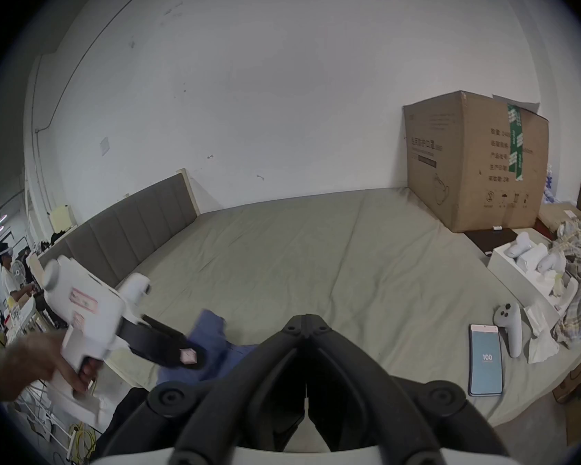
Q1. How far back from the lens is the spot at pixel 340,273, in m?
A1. 0.513m.

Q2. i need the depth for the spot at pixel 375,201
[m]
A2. 0.915m.

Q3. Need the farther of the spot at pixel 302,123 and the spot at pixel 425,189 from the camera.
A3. The spot at pixel 302,123.

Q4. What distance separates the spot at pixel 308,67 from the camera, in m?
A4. 0.856m.

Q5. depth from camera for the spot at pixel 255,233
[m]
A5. 0.868m.

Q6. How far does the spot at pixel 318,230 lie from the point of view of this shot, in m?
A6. 0.763m.

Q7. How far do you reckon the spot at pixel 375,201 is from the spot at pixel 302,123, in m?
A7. 0.615m.

